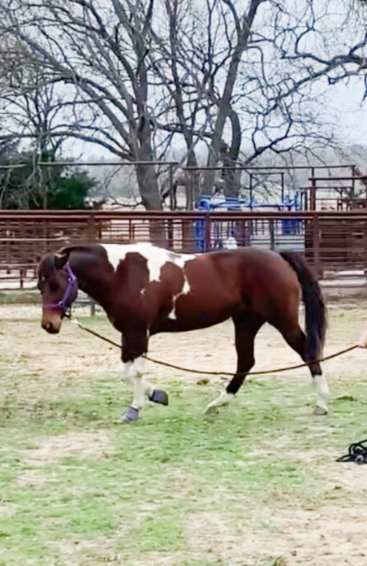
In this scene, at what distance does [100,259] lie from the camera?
8.99 meters

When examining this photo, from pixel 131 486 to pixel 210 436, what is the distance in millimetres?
1542

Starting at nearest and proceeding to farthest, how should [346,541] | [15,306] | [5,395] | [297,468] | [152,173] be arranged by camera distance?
[346,541] < [297,468] < [5,395] < [15,306] < [152,173]

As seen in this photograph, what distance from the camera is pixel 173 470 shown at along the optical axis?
22.4 feet

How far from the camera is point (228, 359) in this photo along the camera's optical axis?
12.1 meters

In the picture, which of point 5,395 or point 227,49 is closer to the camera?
point 5,395

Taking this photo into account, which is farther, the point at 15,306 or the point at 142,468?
the point at 15,306

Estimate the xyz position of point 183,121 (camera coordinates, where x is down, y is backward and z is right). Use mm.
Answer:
(-4092, -30258, 11)

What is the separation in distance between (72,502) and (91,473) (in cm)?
65

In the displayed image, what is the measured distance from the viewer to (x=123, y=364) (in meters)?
8.90

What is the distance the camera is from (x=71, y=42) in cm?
2907

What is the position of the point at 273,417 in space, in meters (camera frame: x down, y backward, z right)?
(0.97, -8.61, 0.65)

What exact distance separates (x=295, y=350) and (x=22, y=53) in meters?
20.4

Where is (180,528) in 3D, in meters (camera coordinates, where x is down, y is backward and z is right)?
(1.14, -5.55, -0.01)

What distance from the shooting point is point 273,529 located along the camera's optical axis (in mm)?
5544

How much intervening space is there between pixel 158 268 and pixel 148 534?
3.87 meters

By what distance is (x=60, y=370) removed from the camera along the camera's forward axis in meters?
11.4

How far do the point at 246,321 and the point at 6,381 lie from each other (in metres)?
2.55

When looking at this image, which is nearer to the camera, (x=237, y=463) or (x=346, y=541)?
(x=346, y=541)

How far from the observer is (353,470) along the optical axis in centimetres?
683

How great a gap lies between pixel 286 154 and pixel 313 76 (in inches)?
95.6

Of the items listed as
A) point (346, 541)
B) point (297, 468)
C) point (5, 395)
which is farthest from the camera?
point (5, 395)

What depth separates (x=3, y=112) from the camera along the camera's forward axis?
29148mm
